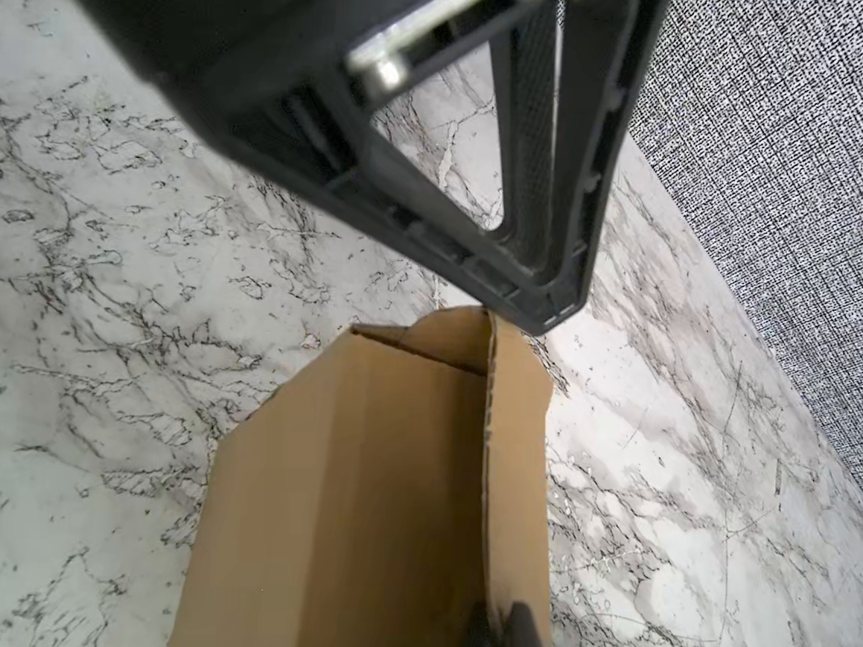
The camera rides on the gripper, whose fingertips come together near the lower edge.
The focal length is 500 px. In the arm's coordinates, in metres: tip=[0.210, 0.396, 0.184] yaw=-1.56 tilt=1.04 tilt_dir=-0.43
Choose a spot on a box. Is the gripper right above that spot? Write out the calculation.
Box: pixel (374, 507)
Going straight down, the gripper lands at: (452, 627)
Gap right in the image ≈ -0.019 m
Gap up in the image ≈ 0.022 m
Image right, in the arm's axes = (cos(yaw), sin(yaw)) = (cos(-1.56), sin(-1.56)) = (0.011, -1.000)
Image up, in the arm's axes = (-sin(yaw), cos(yaw)) = (1.000, 0.011)
Move = gap right × image right + gap up × image up = -0.019 × (0.011, -1.000) + 0.022 × (1.000, 0.011) = (0.022, 0.019) m
New position = tip + move = (0.210, 0.396) + (0.022, 0.019) = (0.232, 0.415) m
Distance to move = √(0.022² + 0.019²) = 0.029 m
Lined up (within 0.02 m)? 0.029 ≥ 0.02, so no
